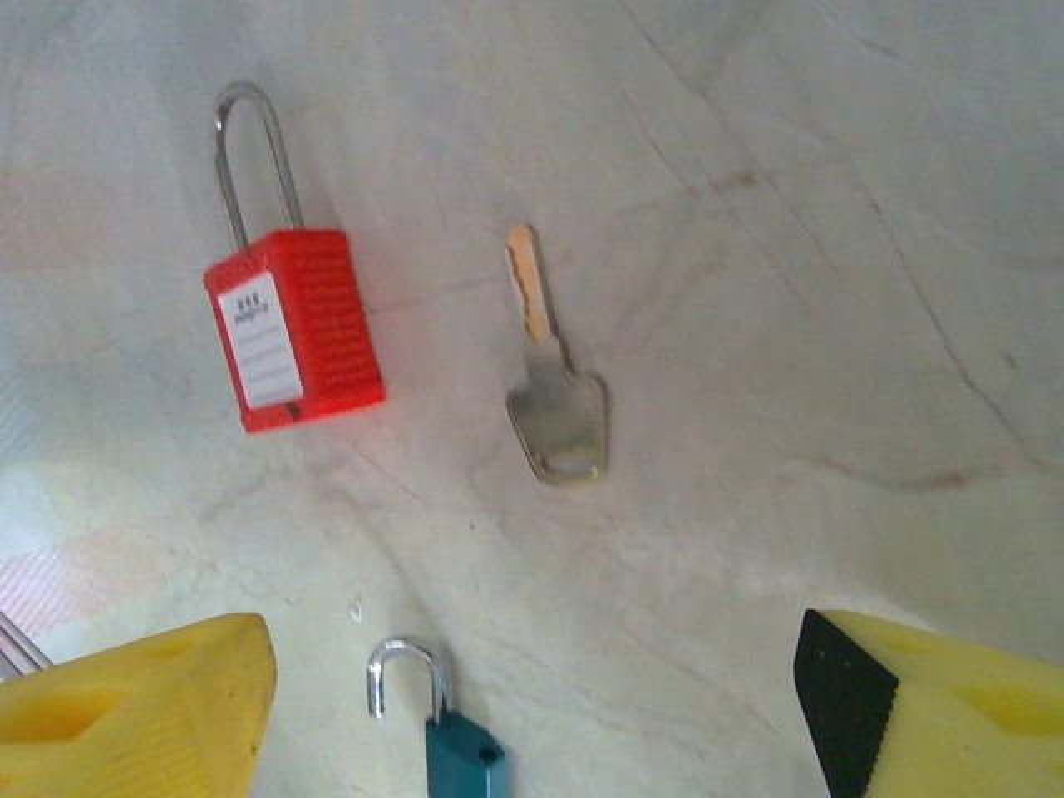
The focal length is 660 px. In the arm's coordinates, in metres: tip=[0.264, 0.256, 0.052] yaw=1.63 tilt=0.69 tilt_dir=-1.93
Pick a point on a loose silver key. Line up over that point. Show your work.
Loose silver key: pixel (557, 408)
Going straight down, the gripper lands at: (664, 548)
Gap right in the image ~ -0.024 m
Gap up in the image ~ 0.025 m
Image right, in the arm's axes = (cos(yaw), sin(yaw)) = (cos(1.63), sin(1.63)) = (-0.059, 0.998)
Image up, in the arm's axes = (-sin(yaw), cos(yaw)) = (-0.998, -0.059)
Move = gap right * image right + gap up * image up = -0.024 * (-0.059, 0.998) + 0.025 * (-0.998, -0.059) = (-0.024, -0.025) m
Target = tip + move = (0.264, 0.256) + (-0.024, -0.025) = (0.240, 0.231) m
Distance to move = sqrt((-0.024)**2 + (-0.025)**2) = 0.035 m
Lined up already (within 0.02 m)? 0.035 >= 0.02, so no
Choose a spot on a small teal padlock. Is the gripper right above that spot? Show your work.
Small teal padlock: pixel (459, 762)
Going straight down, the gripper lands at: (664, 548)
Gap right in the image ~ -0.050 m
Gap up in the image ~ -0.067 m
Image right, in the arm's axes = (cos(yaw), sin(yaw)) = (cos(1.63), sin(1.63)) = (-0.059, 0.998)
Image up, in the arm's axes = (-sin(yaw), cos(yaw)) = (-0.998, -0.059)
Move = gap right * image right + gap up * image up = -0.050 * (-0.059, 0.998) + (-0.067) * (-0.998, -0.059) = (0.070, -0.046) m
Target = tip + move = (0.264, 0.256) + (0.070, -0.046) = (0.334, 0.210) m
Distance to move = sqrt(0.070**2 + (-0.046)**2) = 0.084 m
Lined up (within 0.02 m)? 0.084 >= 0.02, so no
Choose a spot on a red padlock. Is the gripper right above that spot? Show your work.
Red padlock: pixel (293, 330)
Going straight down, the gripper lands at: (664, 548)
Gap right in the image ~ -0.085 m
Gap up in the image ~ 0.040 m
Image right, in the arm's axes = (cos(yaw), sin(yaw)) = (cos(1.63), sin(1.63)) = (-0.059, 0.998)
Image up, in the arm's axes = (-sin(yaw), cos(yaw)) = (-0.998, -0.059)
Move = gap right * image right + gap up * image up = -0.085 * (-0.059, 0.998) + 0.040 * (-0.998, -0.059) = (-0.035, -0.087) m
Target = tip + move = (0.264, 0.256) + (-0.035, -0.087) = (0.229, 0.169) m
Distance to move = sqrt((-0.035)**2 + (-0.087)**2) = 0.094 m
Lined up (within 0.02 m)? 0.094 >= 0.02, so no
